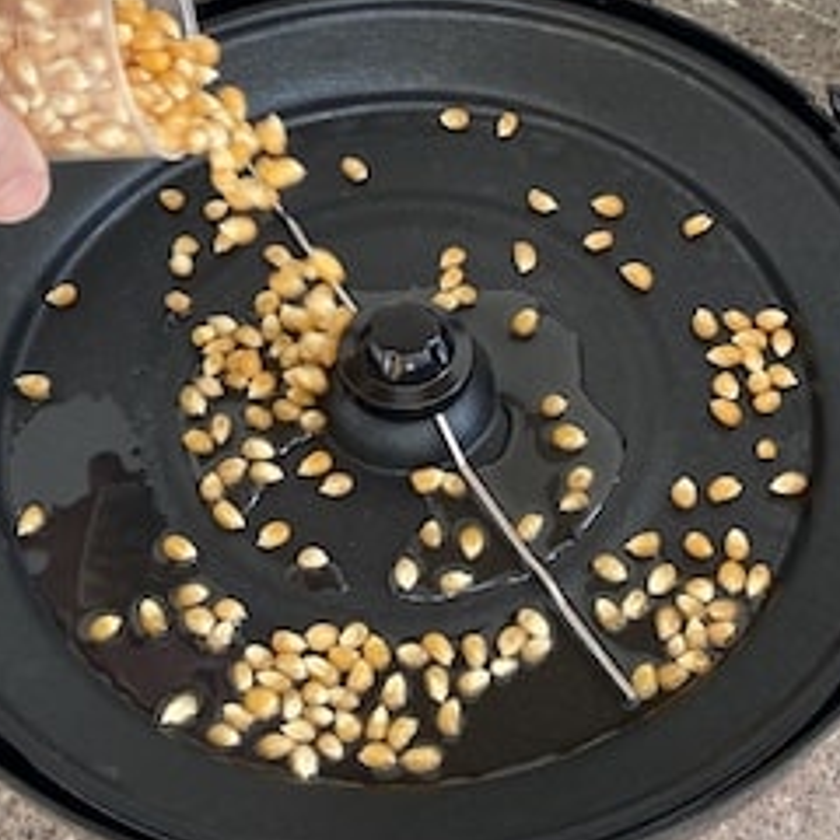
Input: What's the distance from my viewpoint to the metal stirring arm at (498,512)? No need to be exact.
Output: about 29 inches
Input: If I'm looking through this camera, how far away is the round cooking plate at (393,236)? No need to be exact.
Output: about 32 inches
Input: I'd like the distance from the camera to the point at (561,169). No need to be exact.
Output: about 32 inches
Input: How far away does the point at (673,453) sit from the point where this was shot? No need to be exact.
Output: about 30 inches
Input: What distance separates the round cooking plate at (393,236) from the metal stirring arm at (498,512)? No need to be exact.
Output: about 4 inches
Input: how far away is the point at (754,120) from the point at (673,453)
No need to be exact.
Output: about 4 inches
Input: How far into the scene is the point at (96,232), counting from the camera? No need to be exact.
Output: about 32 inches
